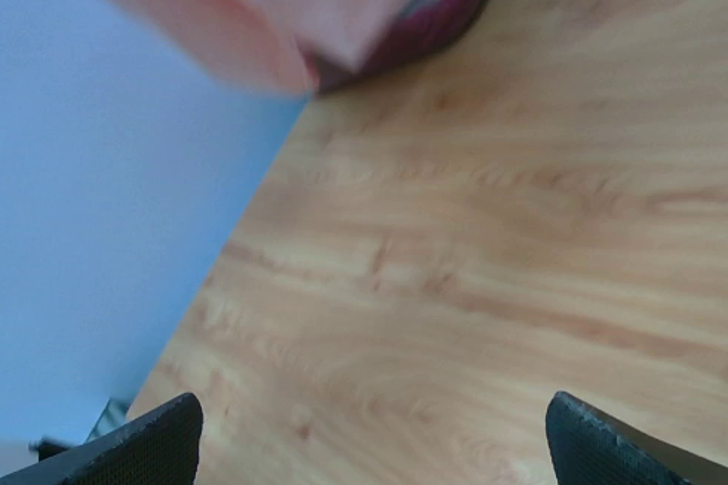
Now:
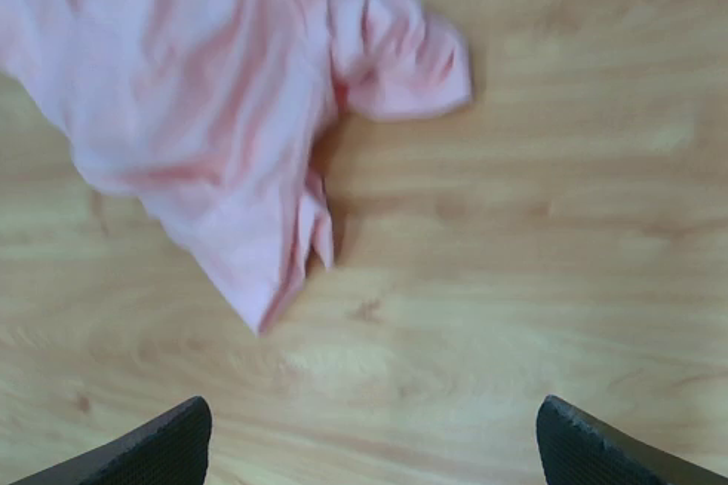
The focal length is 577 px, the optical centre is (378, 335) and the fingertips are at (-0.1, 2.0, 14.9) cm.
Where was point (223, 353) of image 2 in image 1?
[448, 434]
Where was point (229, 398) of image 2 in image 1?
[437, 478]
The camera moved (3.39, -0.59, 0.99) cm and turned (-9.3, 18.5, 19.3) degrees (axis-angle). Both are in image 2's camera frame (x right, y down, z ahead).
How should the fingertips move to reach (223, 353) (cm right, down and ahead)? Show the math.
Match in image 1: (448, 434)
Lens distortion: small
Corrected for the turn = (448, 434) rotated by (9.3, -18.5, -19.3) degrees = (276, 344)
Disparity in x = 276 - 223 = 53 px
Pixels from centre = 276 - 378 = -102 px
Depth = (focal length * move right - pixels from centre * move ahead) / disparity = (577 * 3.39 - (-102) * 0.99) / 53 = (1956.03 - (-100.98)) / 53 = 2057.01 / 53 = 38.8 cm
Right of the camera = (x - centre x) * depth / focal length = (223 - 378) * 38.8 / 577 = -10.4 cm
Down from the camera = (y - centre y) * depth / focal length = (353 - 335) * 38.8 / 577 = 1.2 cm
Offset = (right, down, depth) - fingertips = (-10.4, 1.2, 38.8) - (-0.1, 2.0, 14.9) = (-10.3, -0.8, 23.9) cm
Between the fingers? no
